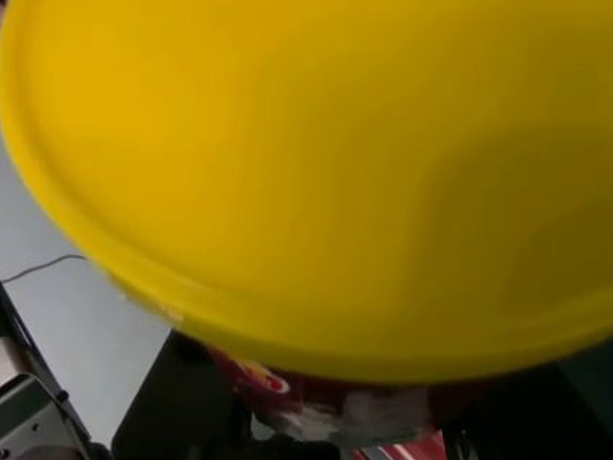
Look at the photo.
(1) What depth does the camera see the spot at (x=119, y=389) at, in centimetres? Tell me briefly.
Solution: From the lens, the spot at (x=119, y=389) is about 125.4 cm away.
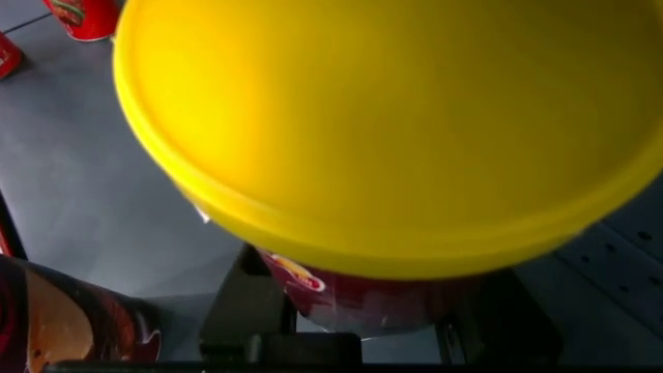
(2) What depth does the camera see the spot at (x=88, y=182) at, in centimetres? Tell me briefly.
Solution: From the lens, the spot at (x=88, y=182) is about 25.4 cm away.
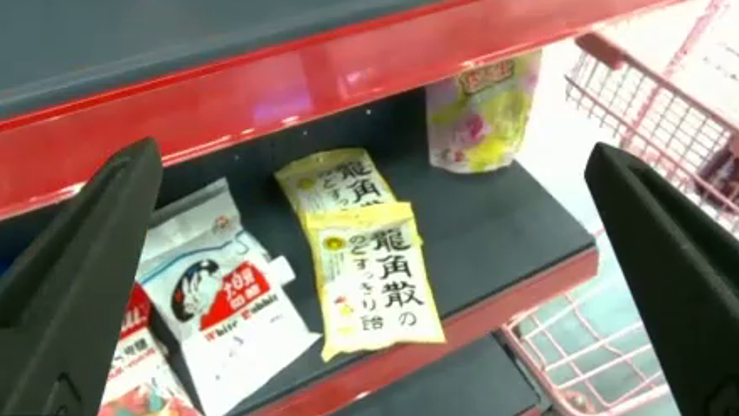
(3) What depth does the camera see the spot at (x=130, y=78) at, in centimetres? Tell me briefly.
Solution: From the lens, the spot at (x=130, y=78) is about 23.5 cm away.
